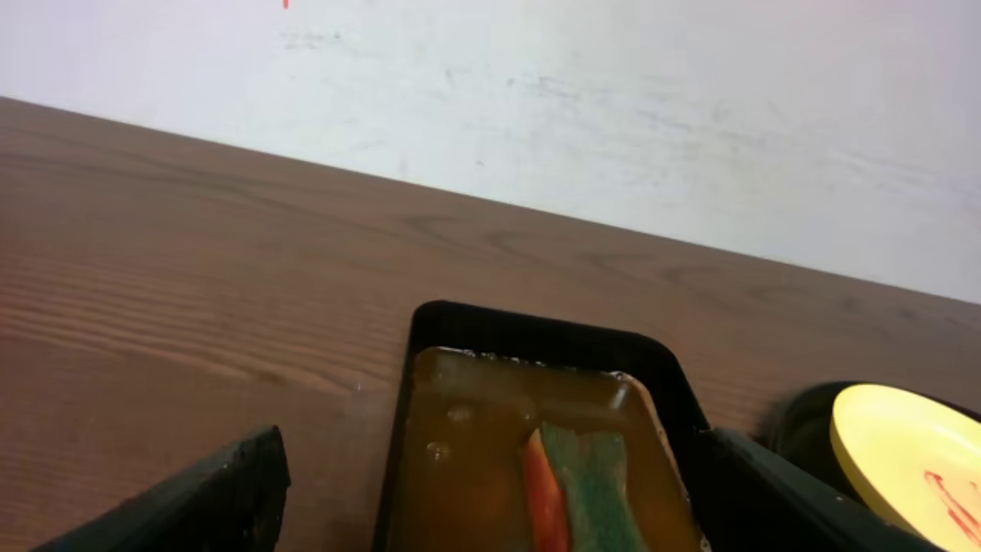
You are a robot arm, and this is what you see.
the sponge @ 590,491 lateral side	Right
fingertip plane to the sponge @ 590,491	10.5 cm
